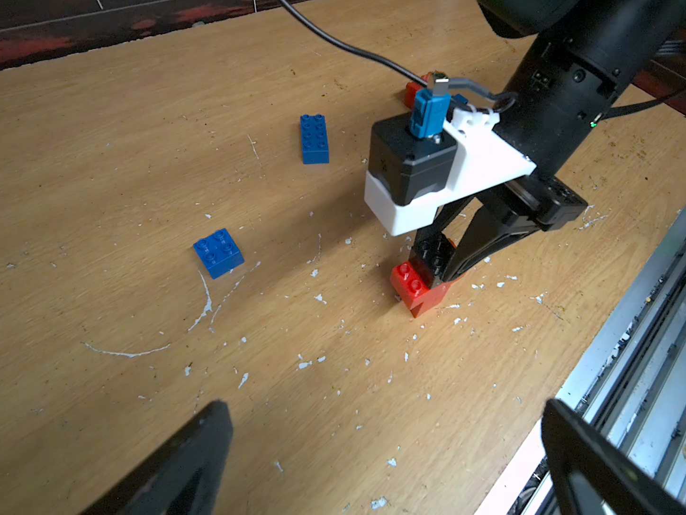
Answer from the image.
Measured against the claw, the square blue brick @ [217, 251] lies left.
Depth-wise, along the approach, the square blue brick @ [217, 251] lies in front of the fingers by 7.7 inches.
